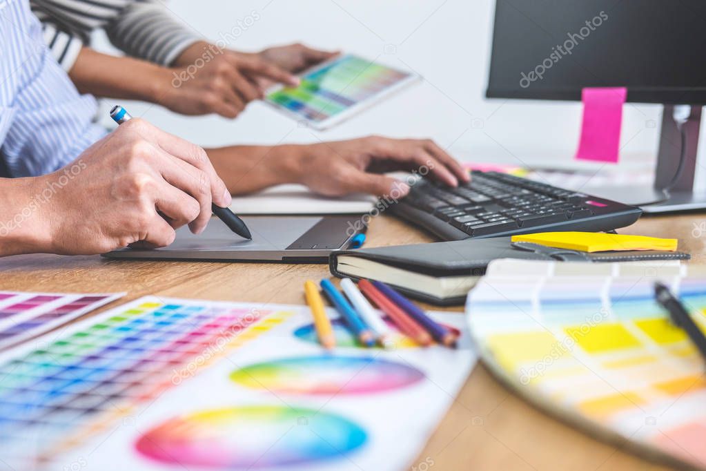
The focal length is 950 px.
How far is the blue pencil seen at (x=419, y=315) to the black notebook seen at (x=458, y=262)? About 5.7 cm, straight-line.
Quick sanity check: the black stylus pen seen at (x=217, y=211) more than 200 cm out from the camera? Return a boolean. false
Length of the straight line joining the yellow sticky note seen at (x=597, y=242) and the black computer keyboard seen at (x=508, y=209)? Roughly 13.6 cm in a straight line.
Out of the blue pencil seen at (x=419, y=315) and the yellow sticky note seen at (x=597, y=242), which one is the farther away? Probably the yellow sticky note.
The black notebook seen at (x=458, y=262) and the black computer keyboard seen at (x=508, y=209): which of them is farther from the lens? Probably the black computer keyboard.
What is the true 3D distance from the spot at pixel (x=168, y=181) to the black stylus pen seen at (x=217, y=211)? The distance is about 6.2 cm.
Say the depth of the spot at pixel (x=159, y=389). It's about 48.3 cm away.
